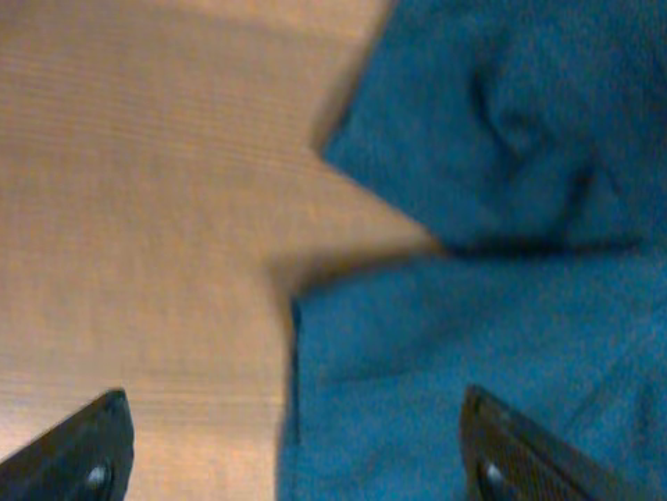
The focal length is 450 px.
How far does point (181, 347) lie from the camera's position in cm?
27.9

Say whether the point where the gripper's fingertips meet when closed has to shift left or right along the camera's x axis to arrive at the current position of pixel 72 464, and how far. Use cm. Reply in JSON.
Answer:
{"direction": "left", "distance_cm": 3.3}

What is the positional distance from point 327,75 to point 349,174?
0.071 meters

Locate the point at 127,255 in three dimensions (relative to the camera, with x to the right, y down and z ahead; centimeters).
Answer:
(-13.0, 0.3, 27.3)

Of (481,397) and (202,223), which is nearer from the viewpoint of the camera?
(481,397)

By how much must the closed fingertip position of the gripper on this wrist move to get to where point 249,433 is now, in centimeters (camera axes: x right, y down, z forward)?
(-4.6, 8.4, 19.2)

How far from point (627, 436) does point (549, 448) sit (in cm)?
36.3

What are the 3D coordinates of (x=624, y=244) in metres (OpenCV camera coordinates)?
(0.211, -0.005, 0.344)

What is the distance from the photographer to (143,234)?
0.276 metres

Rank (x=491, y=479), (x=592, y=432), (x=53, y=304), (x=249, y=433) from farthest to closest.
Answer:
(x=592, y=432)
(x=249, y=433)
(x=53, y=304)
(x=491, y=479)

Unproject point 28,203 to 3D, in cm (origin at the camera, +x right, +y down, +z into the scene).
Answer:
(-18.6, -2.8, 26.0)

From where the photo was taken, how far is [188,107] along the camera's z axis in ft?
0.945

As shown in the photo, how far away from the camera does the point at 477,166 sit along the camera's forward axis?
32.6 centimetres

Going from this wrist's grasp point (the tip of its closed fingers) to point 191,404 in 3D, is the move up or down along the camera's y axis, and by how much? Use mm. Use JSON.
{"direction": "down", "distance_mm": 63}

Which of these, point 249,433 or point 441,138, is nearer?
point 249,433

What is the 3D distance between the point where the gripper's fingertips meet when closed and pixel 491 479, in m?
0.040

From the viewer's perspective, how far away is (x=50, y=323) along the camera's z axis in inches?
10.22

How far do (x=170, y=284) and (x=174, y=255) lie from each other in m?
0.019

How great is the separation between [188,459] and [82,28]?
0.281m

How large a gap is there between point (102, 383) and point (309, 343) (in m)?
0.131

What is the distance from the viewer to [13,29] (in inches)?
10.36

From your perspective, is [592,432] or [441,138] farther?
[592,432]

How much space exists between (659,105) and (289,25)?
0.282 m

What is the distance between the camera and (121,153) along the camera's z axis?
27.6 centimetres

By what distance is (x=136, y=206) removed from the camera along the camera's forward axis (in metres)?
0.276

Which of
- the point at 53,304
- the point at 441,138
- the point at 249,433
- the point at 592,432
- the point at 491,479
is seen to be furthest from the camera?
the point at 592,432

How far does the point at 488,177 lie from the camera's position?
1.075ft
